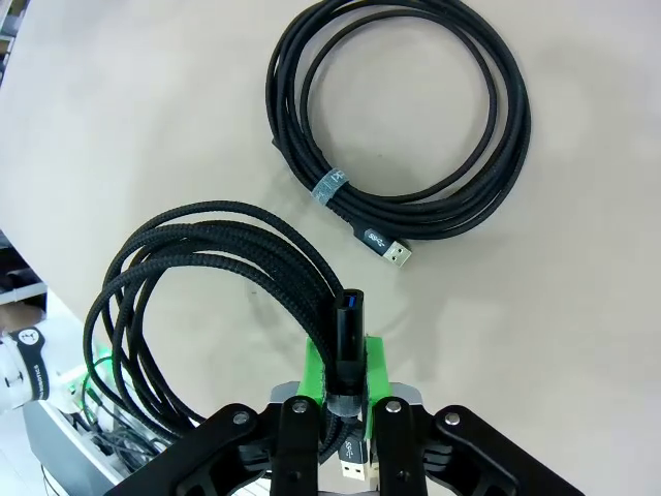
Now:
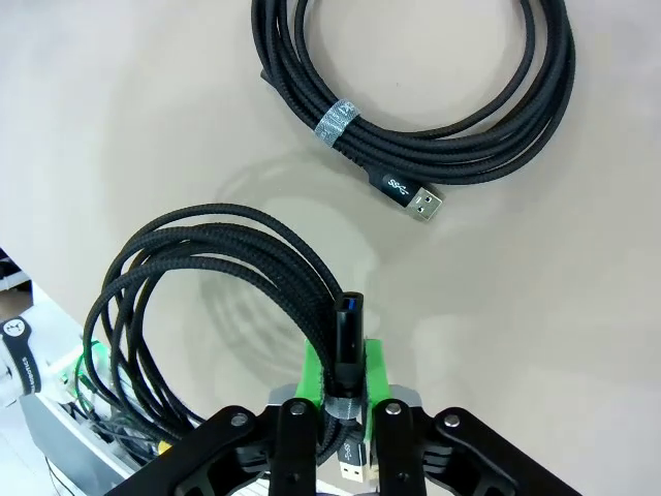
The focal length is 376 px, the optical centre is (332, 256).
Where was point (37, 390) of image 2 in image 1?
[45, 397]
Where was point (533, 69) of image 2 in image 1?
[493, 142]
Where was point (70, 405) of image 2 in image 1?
[74, 416]
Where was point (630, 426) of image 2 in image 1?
[586, 454]
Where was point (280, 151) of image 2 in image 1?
[284, 205]
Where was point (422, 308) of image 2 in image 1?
[394, 340]
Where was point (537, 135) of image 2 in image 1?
[492, 200]
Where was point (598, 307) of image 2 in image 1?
[547, 345]
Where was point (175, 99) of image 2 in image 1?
[199, 153]
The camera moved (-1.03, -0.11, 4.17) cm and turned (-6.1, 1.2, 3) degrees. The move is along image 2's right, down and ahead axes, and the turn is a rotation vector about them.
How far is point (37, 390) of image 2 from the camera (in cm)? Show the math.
Same point in image 1: (45, 397)
Lens distortion: too large to triangulate
Depth by eye ~ 42.7 cm
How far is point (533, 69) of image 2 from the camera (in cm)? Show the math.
Same point in image 1: (493, 142)
Lens distortion: too large to triangulate
Depth by eye ~ 13.7 cm
